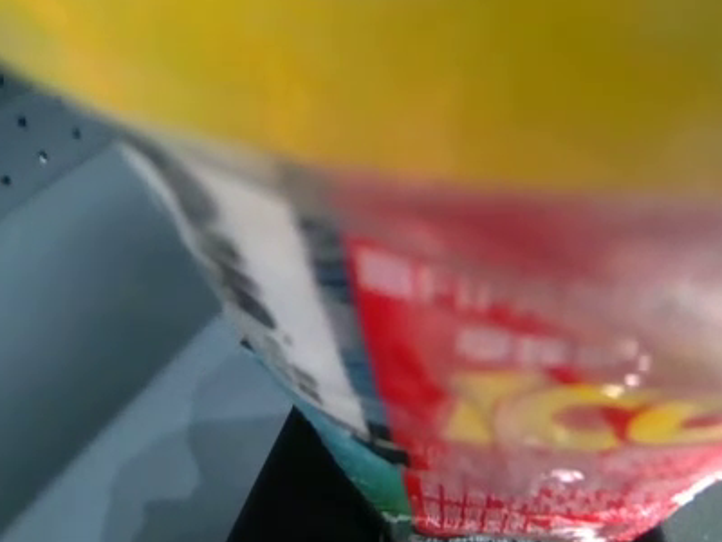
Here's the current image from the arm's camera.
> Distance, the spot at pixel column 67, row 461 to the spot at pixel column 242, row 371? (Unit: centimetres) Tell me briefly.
It's about 7.6 cm.
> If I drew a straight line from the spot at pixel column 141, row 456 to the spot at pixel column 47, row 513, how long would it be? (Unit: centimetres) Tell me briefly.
3.7 cm or so.
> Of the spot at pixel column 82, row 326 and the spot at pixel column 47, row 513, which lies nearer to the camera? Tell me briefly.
The spot at pixel column 47, row 513, it seems.
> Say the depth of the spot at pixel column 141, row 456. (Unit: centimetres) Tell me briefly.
The depth is 25.0 cm.
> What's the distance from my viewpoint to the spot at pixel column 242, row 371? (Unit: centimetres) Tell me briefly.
Approximately 27.8 cm.
